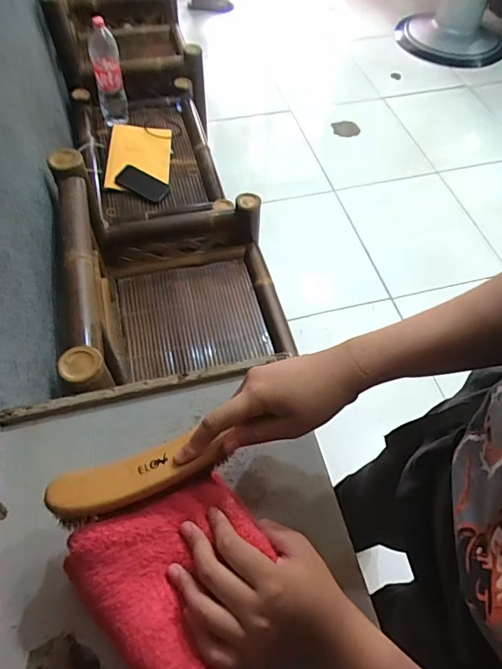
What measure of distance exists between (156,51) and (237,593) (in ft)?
6.148

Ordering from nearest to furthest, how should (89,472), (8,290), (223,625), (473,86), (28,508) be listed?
(223,625) → (89,472) → (28,508) → (8,290) → (473,86)

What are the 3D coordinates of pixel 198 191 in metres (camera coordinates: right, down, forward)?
(-0.160, -0.440, 1.388)

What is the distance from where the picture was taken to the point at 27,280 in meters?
0.734

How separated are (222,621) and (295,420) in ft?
0.479

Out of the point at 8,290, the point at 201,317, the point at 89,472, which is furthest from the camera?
the point at 201,317

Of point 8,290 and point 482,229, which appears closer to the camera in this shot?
point 8,290

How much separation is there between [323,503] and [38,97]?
1.119m

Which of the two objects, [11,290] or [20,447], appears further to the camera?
[11,290]

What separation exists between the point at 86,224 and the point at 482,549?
35.25 inches

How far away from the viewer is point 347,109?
2.038 metres

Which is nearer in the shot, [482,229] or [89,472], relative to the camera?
[89,472]

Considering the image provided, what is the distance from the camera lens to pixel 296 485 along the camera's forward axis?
424 mm

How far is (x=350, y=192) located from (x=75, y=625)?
1.796 m

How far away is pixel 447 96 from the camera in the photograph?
205.3cm

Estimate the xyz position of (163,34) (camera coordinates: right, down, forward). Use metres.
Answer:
(-0.320, -1.094, 1.647)

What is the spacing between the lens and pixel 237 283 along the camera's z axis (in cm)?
123.3

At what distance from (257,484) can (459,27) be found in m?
2.547

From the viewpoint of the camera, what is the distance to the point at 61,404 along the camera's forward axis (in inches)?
17.21

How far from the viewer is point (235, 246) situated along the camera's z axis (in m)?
1.280

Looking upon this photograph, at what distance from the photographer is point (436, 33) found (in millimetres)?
2271

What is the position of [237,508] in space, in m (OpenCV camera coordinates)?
(-0.011, 0.140, 0.363)

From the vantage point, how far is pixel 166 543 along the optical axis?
34.2 cm
